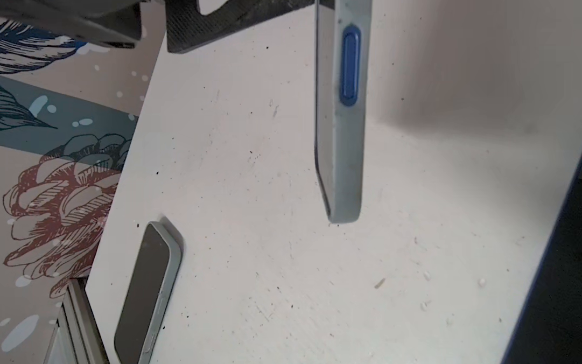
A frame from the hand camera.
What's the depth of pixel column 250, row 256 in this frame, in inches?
11.5
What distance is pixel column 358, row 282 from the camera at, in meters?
0.212
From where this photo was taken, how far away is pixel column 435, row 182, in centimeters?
18.6
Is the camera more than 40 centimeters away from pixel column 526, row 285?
nope
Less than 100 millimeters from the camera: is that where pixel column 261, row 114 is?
nope
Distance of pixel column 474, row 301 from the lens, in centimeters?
16.2
